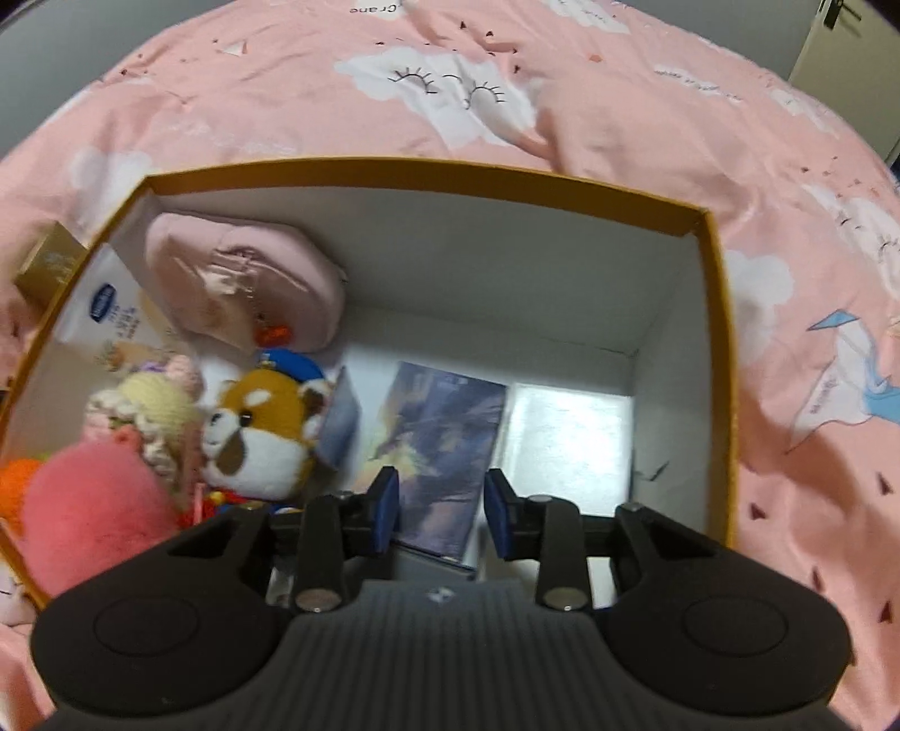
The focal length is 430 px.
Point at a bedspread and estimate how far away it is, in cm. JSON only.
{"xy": [450, 84], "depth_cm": 36.2}
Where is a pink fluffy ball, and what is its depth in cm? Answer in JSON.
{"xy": [95, 517], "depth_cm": 10.8}
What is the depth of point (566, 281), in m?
0.194
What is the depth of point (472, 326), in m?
0.246
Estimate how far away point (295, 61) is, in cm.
39.6
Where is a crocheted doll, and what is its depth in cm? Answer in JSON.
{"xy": [151, 416], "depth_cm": 16.6}
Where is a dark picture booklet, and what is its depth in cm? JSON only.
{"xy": [444, 443], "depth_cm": 19.7}
